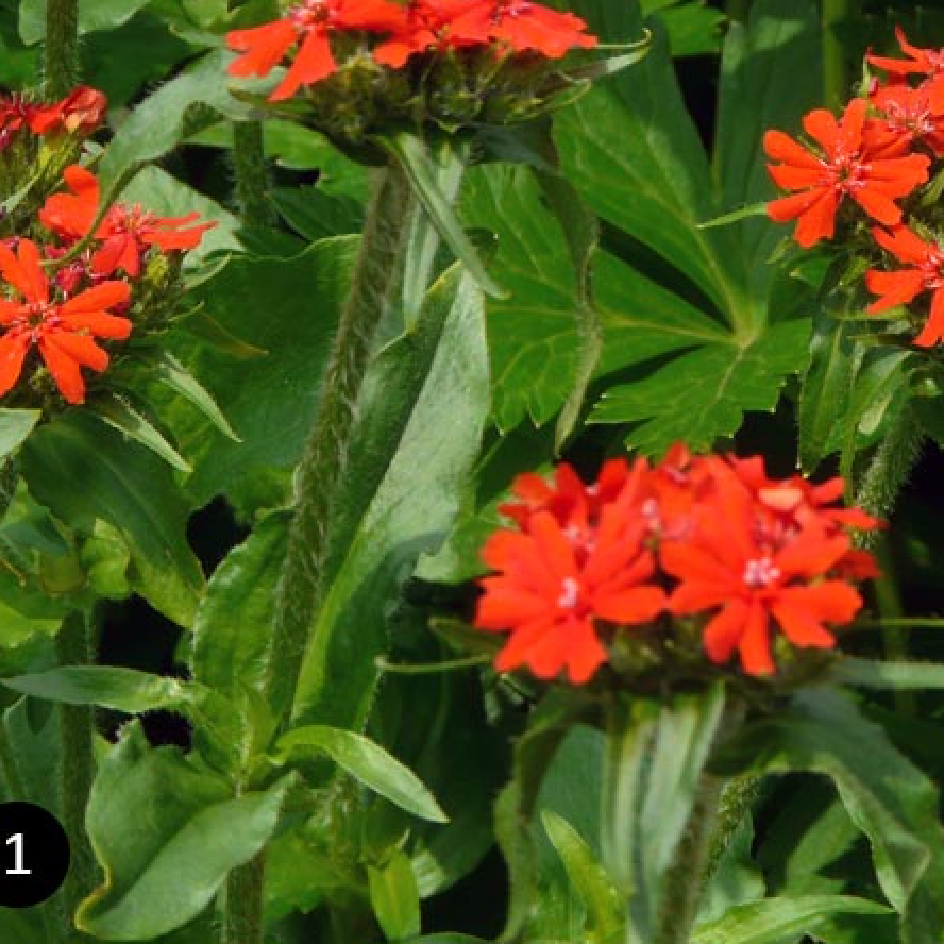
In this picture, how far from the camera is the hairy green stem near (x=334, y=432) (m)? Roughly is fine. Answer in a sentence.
The camera is separated from the hairy green stem near (x=334, y=432) by 0.65 m.
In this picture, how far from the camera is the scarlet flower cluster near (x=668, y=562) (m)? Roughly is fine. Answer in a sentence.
The camera is separated from the scarlet flower cluster near (x=668, y=562) by 0.53 m.
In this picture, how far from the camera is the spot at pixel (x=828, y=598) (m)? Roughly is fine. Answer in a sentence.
The camera is separated from the spot at pixel (x=828, y=598) by 0.53 m.
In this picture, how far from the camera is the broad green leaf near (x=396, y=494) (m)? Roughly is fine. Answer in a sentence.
The camera is separated from the broad green leaf near (x=396, y=494) by 0.68 m.
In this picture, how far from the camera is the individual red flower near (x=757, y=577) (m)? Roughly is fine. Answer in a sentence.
The camera is separated from the individual red flower near (x=757, y=577) by 0.53 m.
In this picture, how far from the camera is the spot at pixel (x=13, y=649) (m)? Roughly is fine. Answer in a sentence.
The camera is separated from the spot at pixel (x=13, y=649) by 0.74 m.
